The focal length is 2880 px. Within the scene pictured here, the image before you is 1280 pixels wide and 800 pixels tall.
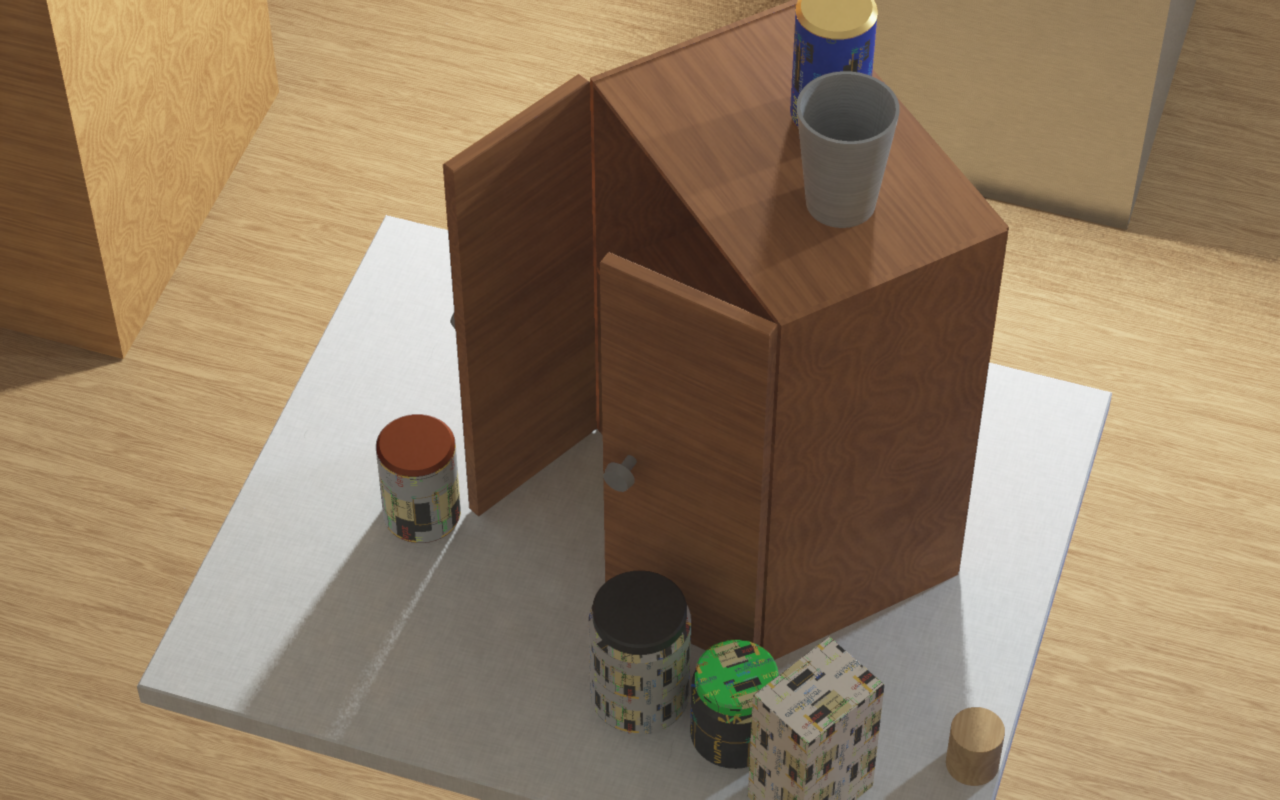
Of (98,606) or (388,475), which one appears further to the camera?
(98,606)

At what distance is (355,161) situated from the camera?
3.904 metres

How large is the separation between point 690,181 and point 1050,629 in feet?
4.023

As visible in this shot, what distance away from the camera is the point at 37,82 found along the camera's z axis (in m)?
3.313

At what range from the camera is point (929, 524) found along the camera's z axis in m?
2.596

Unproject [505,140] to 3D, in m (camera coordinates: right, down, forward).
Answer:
(-0.112, -0.216, 2.396)

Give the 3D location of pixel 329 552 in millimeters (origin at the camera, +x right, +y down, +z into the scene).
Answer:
(-292, 144, 2706)

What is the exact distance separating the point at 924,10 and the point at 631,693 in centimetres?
139.8

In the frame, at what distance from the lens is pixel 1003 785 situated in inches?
128.85

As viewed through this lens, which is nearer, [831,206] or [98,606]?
[831,206]

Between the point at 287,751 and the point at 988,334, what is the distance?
47.82 inches

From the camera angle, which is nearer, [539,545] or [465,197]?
[465,197]

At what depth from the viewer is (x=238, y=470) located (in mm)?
3564

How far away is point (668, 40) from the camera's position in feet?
13.305

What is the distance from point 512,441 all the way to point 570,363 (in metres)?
0.091

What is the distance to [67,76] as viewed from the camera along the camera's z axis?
330.2 centimetres

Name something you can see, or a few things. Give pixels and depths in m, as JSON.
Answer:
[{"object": "cup", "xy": [845, 144], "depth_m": 2.237}, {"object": "jar", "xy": [639, 652], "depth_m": 2.476}]

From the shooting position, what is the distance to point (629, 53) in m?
4.039
